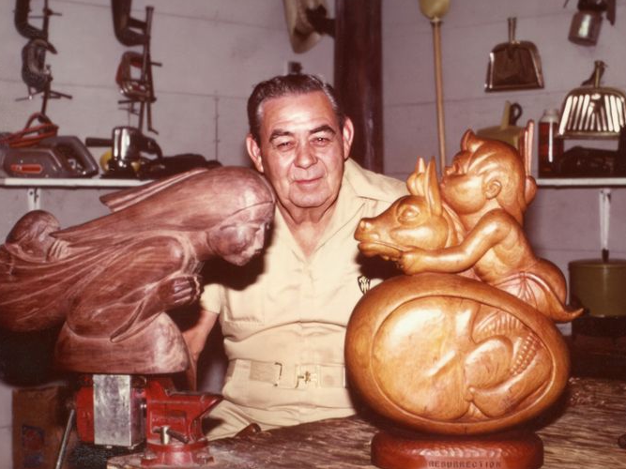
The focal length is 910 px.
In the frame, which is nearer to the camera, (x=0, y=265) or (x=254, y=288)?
(x=0, y=265)

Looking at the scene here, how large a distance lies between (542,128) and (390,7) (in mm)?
1657

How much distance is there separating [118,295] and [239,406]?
41.9 inches

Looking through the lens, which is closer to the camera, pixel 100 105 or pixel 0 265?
pixel 0 265

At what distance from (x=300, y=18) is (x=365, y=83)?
630 mm

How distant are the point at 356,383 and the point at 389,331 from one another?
16cm

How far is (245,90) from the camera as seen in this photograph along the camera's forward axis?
5776 millimetres

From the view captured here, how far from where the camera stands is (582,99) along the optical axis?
4.89m

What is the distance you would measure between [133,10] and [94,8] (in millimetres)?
263

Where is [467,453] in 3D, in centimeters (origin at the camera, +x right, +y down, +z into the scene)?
(34, 48, 198)

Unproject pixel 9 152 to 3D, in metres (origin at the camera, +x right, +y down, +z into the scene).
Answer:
(-1.48, -0.40, 4.44)

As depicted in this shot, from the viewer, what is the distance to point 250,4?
5.80 m

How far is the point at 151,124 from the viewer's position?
5.29 m

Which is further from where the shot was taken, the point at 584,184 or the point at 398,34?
the point at 398,34

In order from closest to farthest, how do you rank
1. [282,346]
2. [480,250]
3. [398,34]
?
[480,250]
[282,346]
[398,34]

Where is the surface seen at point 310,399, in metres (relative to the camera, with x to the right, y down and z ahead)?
(-0.01, 0.53, 2.95)

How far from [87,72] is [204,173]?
3.12m

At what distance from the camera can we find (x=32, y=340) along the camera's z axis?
15.5ft

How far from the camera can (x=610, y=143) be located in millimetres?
5066

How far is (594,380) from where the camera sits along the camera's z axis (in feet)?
9.53

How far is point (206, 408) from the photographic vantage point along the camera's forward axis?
6.82ft

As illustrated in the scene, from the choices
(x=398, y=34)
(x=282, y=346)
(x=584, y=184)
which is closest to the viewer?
(x=282, y=346)

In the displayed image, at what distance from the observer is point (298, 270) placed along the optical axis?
305 cm
